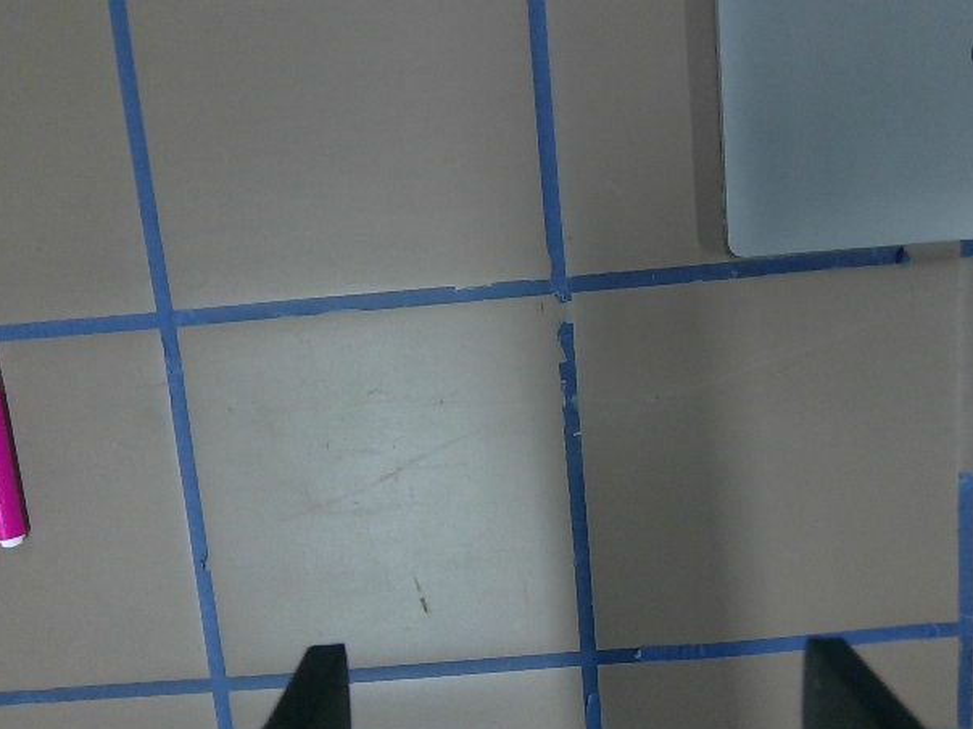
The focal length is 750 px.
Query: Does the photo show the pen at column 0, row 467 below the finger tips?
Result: No.
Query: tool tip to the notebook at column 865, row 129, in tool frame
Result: For the tool tip to get to the notebook at column 865, row 129, move it 186 mm to the right, 175 mm up and 288 mm forward.
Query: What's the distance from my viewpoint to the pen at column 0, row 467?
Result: The image puts the pen at column 0, row 467 at a depth of 462 mm.
